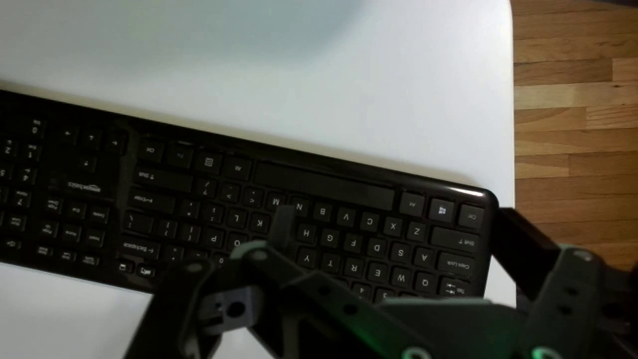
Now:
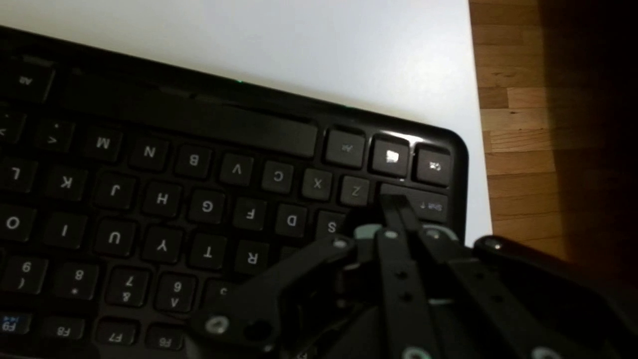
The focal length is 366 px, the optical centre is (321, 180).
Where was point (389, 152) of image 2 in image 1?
[440, 207]
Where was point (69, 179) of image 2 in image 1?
[260, 221]
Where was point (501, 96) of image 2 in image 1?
[604, 69]
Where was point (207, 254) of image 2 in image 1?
[330, 264]
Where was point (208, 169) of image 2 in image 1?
[330, 216]
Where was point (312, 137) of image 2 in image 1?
[391, 197]
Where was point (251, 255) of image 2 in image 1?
[353, 266]
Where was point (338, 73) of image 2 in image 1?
[410, 148]
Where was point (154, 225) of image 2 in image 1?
[302, 246]
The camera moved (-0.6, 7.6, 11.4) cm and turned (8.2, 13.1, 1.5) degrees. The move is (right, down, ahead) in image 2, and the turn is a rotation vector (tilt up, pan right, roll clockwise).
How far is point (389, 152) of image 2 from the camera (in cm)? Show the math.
In image 1: (440, 207)
Lens distortion: small
With the camera's turn undone = (440, 207) rotated by (-8.2, -13.1, -1.5) degrees = (355, 256)
Shift in y = 256 - 152 = 104 px
Pixels from centre = 256 - 180 = 76 px
Depth = (focal length * move down - pixels from centre * move ahead) / shift = (366 * 7.6 - 76 * 11.4) / 104 = (2781.6 - 866.4) / 104 = 1915.2 / 104 = 18.4 cm
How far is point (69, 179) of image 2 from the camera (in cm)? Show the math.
In image 1: (260, 221)
Lens distortion: small
With the camera's turn undone = (260, 221) rotated by (-8.2, -13.1, -1.5) degrees = (168, 283)
Shift in y = 283 - 179 = 104 px
Pixels from centre = 283 - 180 = 103 px
Depth = (focal length * move down - pixels from centre * move ahead) / shift = (366 * 7.6 - 103 * 11.4) / 104 = (2781.6 - 1174.2) / 104 = 1607.4 / 104 = 15.5 cm
